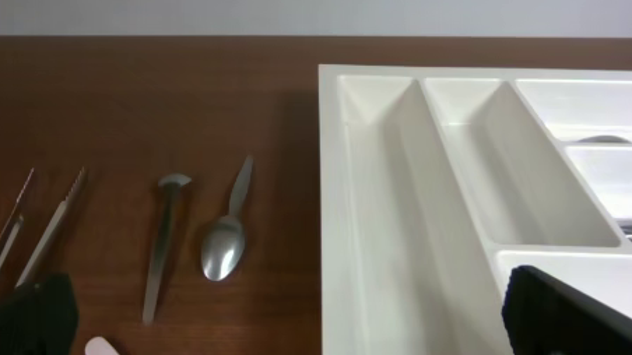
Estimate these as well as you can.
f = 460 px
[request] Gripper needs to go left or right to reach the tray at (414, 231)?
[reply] right
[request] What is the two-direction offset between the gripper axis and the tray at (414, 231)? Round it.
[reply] Go 9 cm right and 14 cm down.
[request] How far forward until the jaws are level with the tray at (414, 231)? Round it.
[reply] Still 20 cm.
